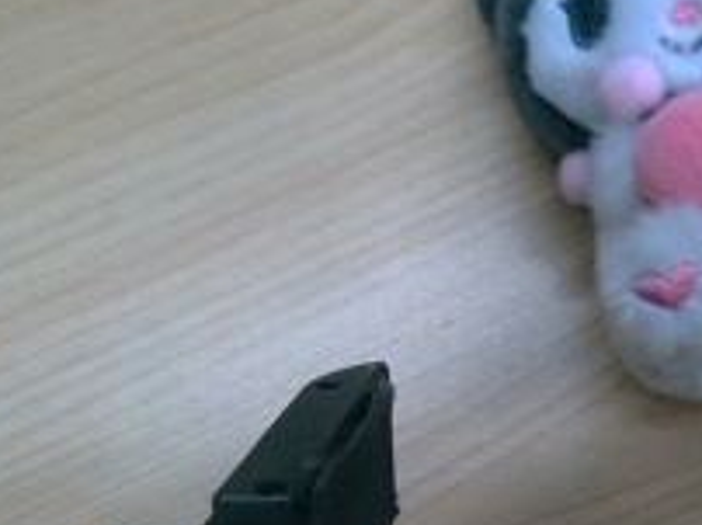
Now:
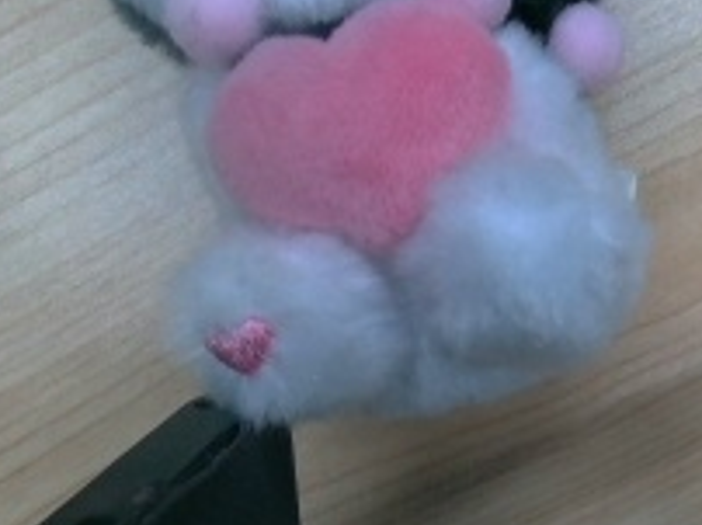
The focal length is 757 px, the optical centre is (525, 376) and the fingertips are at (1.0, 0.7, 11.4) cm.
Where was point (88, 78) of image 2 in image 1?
[444, 178]
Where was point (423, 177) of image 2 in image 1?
out of view
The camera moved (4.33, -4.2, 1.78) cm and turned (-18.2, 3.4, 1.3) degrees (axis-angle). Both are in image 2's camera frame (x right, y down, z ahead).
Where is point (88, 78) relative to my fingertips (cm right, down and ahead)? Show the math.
Match in image 1: (444, 178)
Lens distortion: small
Without the rotation = (444, 178) rotated by (18.2, -3.4, -1.3) degrees = (374, -114)
Disparity in x = 374 − 88 = 286 px
Pixels from centre = 374 − 525 = -151 px
Depth = (focal length × move right − pixels from centre × move ahead) ÷ disparity = (757 × 4.33 − (-151) × 1.78) ÷ 286 = (3277.81 − (-268.78)) ÷ 286 = 3546.59 ÷ 286 = 12.4 cm
Right of the camera = (x − centre x) × depth ÷ focal length = (88 − 525) × 12.4 ÷ 757 = -7.2 cm
Down from the camera = (y − centre y) × depth ÷ focal length = (78 − 376) × 12.4 ÷ 757 = -4.9 cm
From the fingertips = (right, down, depth) − fingertips = (-7.2, -4.9, 12.4) − (1.0, 0.7, 11.4) = (-8.2, -5.6, 1.0) cm
Would closing now pinch that exact spot? no
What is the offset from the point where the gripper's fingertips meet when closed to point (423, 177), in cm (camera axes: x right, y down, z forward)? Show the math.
Match in image 1: out of view, so can't triangulate
Depth by eye ≈ 7.4 cm
Right of the camera = (x − centre x) × depth ÷ focal length = (423 − 525) × 7.4 ÷ 757 = -1.0 cm
Down from the camera = (y − centre y) × depth ÷ focal length = (177 − 376) × 7.4 ÷ 757 = -1.9 cm
From the fingertips = (right, down, depth) − fingertips = (-1.0, -1.9, 7.4) − (1.0, 0.7, 11.4) = (-2.0, -2.6, -4.0) cm
Would closing now pinch that exact spot? no
